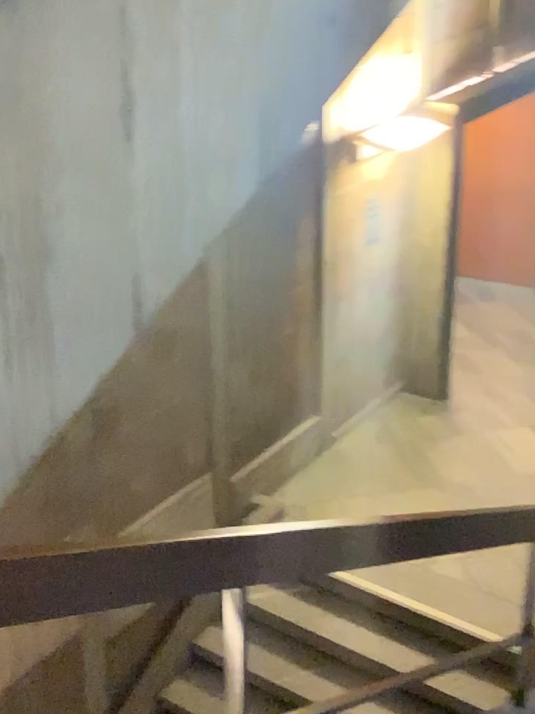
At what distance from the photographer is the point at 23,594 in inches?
73.6

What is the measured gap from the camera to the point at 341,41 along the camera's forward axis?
2.72m

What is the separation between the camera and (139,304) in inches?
90.6

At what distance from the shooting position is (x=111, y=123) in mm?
2072

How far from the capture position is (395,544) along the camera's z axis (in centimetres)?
299

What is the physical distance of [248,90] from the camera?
94.6 inches

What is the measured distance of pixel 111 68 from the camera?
203cm

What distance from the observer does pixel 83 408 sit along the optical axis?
2.25 metres

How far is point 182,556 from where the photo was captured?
233 cm

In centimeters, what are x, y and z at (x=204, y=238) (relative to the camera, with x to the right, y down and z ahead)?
(-13, -25, 243)
